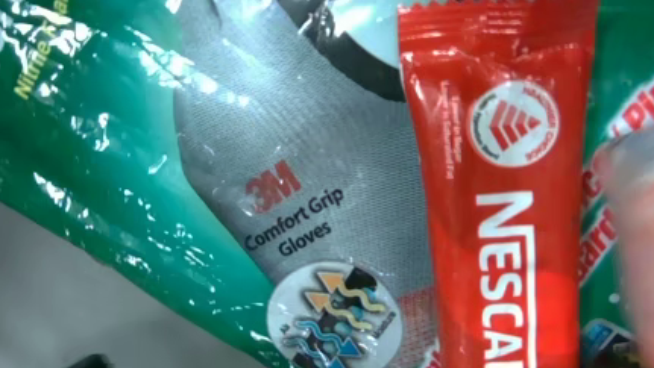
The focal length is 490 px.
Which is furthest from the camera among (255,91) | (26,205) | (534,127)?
(26,205)

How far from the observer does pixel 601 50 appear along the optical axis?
0.088 metres

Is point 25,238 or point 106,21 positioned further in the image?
point 25,238

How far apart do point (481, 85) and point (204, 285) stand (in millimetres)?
81

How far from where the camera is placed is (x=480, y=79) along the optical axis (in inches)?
3.30

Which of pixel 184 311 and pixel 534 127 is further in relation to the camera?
pixel 184 311

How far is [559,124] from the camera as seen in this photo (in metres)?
0.084

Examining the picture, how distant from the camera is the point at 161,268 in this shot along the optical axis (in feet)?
0.410

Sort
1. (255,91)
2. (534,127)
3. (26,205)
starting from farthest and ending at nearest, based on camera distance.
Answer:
(26,205)
(255,91)
(534,127)

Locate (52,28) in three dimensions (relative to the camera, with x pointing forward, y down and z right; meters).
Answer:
(0.118, -0.036, -0.063)

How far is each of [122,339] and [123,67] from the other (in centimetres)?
7.6

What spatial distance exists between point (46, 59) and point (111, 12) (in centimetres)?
2.0

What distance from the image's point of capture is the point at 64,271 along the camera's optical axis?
14.2 centimetres

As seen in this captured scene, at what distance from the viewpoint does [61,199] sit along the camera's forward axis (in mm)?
128

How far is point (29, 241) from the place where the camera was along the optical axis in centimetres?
14.3

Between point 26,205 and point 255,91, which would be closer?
point 255,91

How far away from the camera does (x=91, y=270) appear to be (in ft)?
0.456

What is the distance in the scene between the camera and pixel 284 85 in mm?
107

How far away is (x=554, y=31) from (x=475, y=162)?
26 mm

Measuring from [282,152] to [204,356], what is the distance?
0.063 meters

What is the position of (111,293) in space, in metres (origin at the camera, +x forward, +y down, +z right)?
(0.139, 0.031, -0.060)

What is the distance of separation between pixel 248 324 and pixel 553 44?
0.092 m

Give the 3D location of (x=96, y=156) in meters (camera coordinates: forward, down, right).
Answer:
(0.121, -0.006, -0.055)
